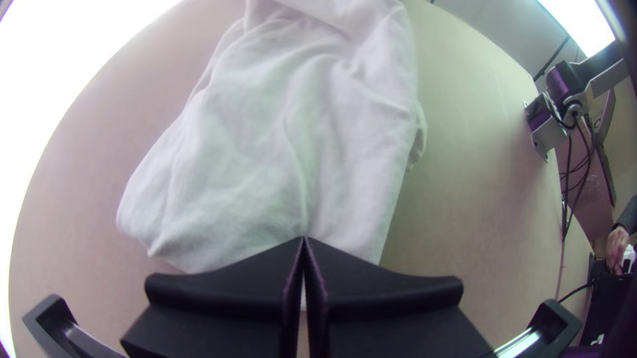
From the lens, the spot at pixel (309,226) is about 11 cm away.
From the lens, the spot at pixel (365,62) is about 13 cm away.
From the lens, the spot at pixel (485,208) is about 17 cm away.
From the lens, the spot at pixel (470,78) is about 24 cm away.
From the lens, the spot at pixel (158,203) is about 11 cm away.
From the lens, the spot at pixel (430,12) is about 31 cm away.
